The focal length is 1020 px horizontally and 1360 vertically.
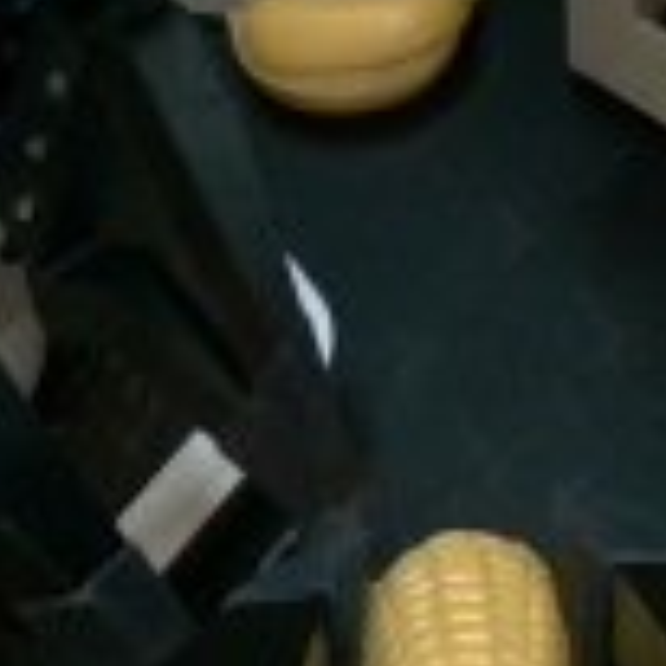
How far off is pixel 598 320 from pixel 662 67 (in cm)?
6.2

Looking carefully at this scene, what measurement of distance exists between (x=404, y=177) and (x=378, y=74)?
0.028 m

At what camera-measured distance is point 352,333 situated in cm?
33.5

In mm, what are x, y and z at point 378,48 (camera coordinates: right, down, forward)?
(16, -72, 349)

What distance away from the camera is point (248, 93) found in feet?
1.267

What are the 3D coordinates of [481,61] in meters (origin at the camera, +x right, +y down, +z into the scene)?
(0.053, -0.072, 0.365)

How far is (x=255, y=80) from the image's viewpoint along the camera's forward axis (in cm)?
37.1

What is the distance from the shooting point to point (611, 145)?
0.338 m

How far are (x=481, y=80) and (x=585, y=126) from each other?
0.131 feet

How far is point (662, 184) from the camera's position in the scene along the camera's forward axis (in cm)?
32.7

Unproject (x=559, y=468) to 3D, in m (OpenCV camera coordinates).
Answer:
(0.068, 0.030, 0.299)

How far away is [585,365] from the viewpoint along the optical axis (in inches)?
12.20

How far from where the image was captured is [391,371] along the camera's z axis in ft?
1.070

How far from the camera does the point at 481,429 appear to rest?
0.310 m

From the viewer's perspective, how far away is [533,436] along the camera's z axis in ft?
1.001
